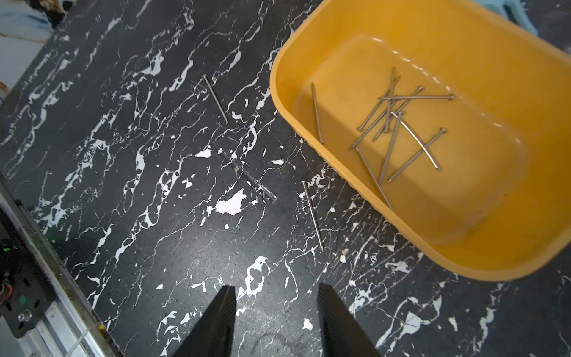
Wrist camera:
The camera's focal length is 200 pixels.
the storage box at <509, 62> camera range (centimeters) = 16.4
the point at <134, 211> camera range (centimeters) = 27.3
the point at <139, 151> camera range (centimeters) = 28.7
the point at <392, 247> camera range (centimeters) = 20.5
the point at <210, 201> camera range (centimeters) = 25.3
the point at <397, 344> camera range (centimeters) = 19.2
